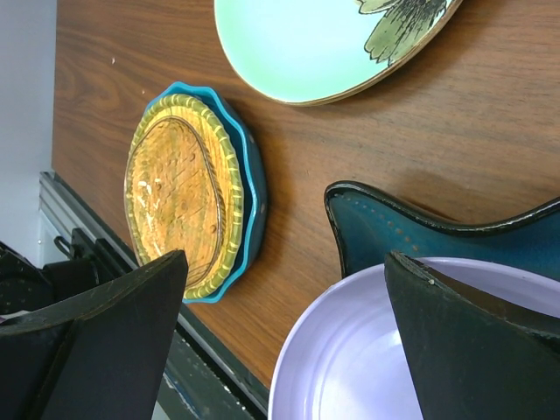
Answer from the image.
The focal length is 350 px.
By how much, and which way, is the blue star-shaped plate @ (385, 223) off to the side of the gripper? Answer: 2.0 inches to the right, more or less.
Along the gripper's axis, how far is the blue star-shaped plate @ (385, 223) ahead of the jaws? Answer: Still 1.0 inches.
